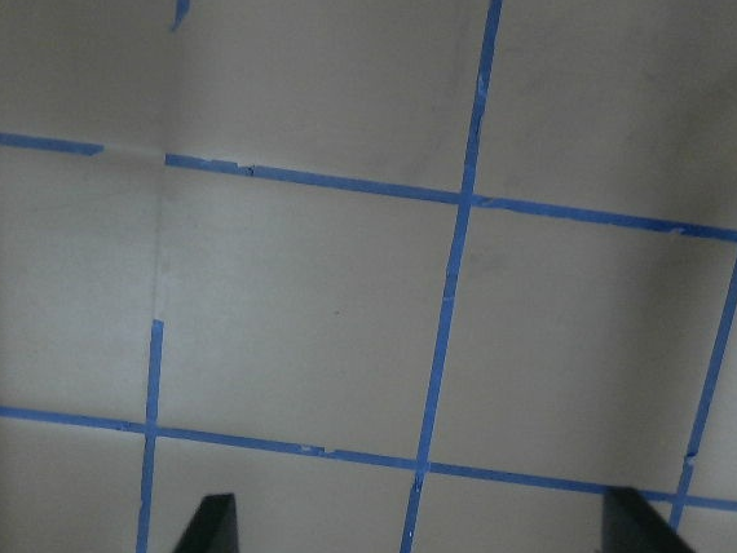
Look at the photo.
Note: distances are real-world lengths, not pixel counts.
Prompt: What's the length of the vector from pixel (670, 48) to pixel (397, 286)?
Response: Around 28.7 cm.

Prompt: How far does pixel (32, 410) lie from the point of view of this shot?
Response: Around 54.1 cm.

Prompt: From this vantage point, how far off is pixel (17, 299)?
Response: Around 52.3 cm.

